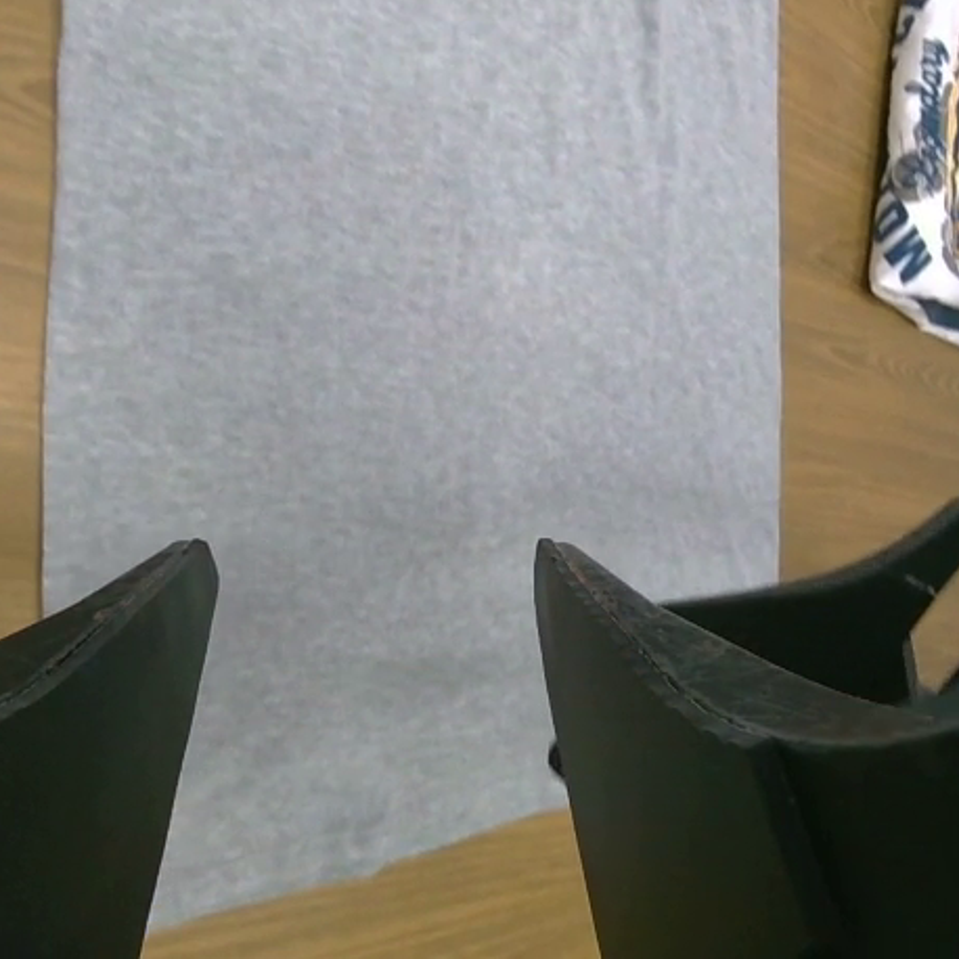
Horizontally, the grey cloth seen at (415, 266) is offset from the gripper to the right.
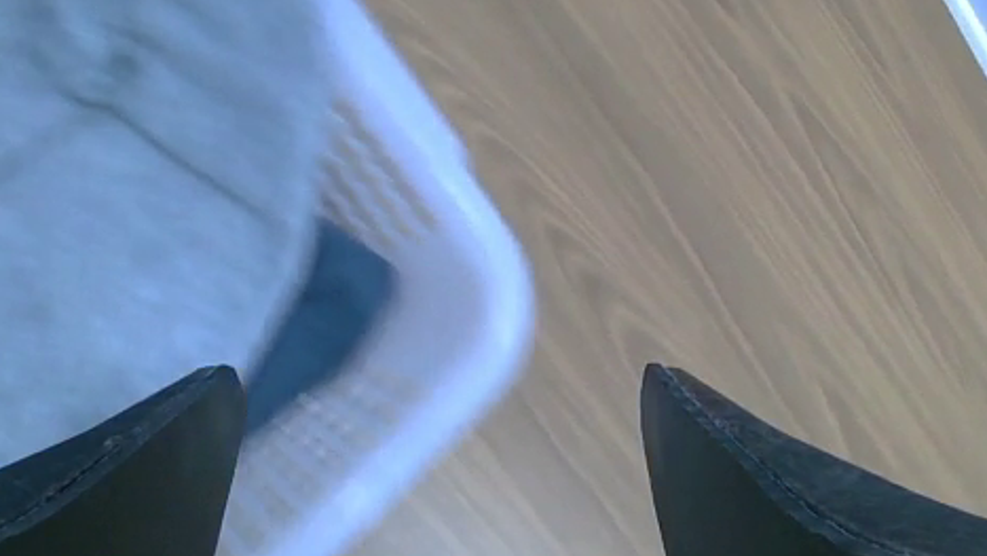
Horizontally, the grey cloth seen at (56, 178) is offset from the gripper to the left.
